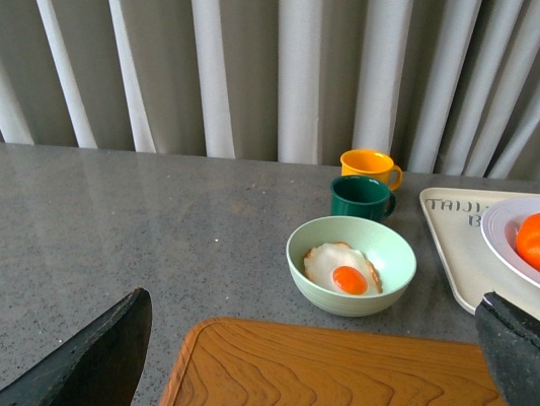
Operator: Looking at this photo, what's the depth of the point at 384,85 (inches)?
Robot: Looks like 24.4 in.
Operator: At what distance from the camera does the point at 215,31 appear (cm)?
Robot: About 60.0 cm from the camera.
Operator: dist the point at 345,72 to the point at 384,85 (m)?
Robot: Roughly 0.070 m.
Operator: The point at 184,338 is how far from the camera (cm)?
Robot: 37.5 cm, roughly.
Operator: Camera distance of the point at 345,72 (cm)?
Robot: It's roughly 65.4 cm from the lens.
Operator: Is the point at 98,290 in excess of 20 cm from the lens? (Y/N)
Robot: Y.
